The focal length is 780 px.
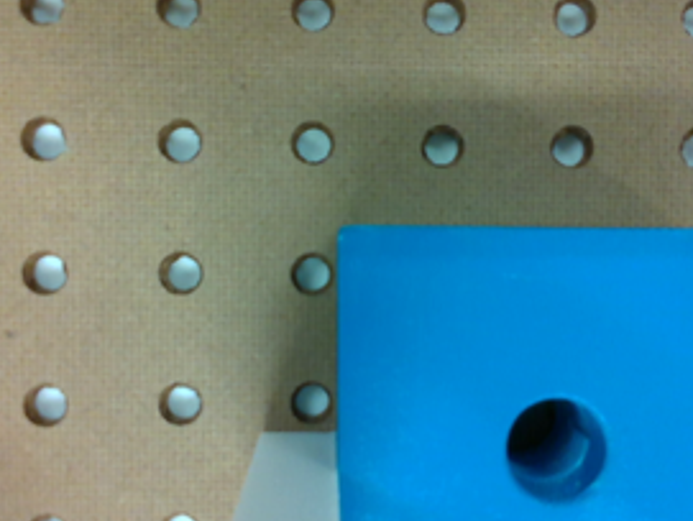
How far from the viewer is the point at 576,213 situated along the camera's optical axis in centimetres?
15.4

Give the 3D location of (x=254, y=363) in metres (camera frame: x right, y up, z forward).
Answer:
(-0.018, -0.020, 0.153)

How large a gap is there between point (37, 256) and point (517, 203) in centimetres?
9.3

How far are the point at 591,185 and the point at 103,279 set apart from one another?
9.6cm

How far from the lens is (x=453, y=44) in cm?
15.2

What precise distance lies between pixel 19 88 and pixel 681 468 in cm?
13.2

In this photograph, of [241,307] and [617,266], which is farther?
[241,307]

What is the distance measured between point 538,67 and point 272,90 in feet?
0.170

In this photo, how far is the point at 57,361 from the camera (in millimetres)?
151

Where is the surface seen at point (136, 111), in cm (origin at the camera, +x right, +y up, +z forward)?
(-4.0, 2.8, 14.9)

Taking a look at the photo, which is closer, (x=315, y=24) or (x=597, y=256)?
(x=597, y=256)

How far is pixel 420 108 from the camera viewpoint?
15.2 cm

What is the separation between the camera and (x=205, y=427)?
0.153 m

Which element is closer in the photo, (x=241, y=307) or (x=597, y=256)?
(x=597, y=256)

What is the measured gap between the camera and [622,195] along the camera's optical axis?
0.507ft

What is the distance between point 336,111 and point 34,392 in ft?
0.259

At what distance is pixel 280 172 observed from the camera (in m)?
0.151

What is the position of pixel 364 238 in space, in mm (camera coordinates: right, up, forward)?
(3, 3, 119)

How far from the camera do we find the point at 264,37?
15.0 centimetres

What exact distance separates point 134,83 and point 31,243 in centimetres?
3.6

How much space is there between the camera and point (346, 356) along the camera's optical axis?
118mm
